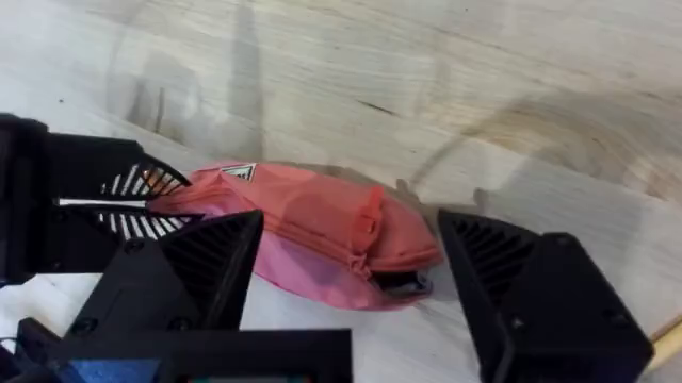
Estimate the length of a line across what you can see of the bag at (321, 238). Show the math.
Physical size ≈ 19.5 cm
Opposite edges: (155, 200), (435, 264)
Apparent size = sqrt((435 - 155)^2 + (264 - 200)^2) = 287 px
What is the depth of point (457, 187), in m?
0.283
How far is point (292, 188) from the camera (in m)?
0.255
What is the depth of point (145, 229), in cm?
28.2
